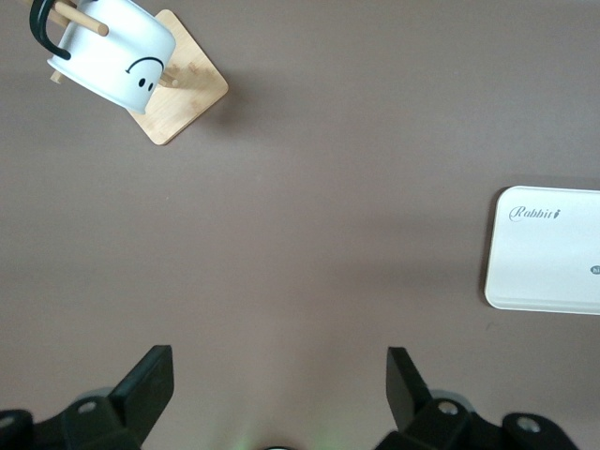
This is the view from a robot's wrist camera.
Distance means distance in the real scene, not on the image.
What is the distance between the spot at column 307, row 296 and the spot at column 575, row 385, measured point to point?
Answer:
That's roughly 535 mm.
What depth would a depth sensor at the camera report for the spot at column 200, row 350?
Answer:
The camera is 680 mm from the spot at column 200, row 350.
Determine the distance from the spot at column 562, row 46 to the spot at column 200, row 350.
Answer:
Somewhere around 820 mm.
